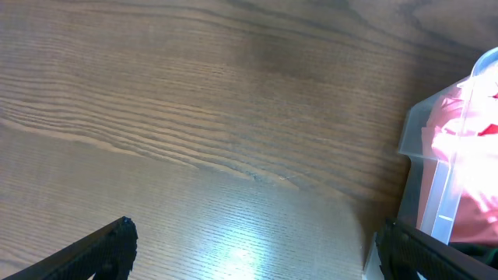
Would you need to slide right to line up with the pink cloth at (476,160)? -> yes
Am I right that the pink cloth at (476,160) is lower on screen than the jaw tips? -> no
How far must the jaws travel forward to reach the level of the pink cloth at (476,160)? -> 4.6 inches
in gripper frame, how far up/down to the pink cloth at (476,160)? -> down: 1.5 inches
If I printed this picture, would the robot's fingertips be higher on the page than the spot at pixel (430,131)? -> no
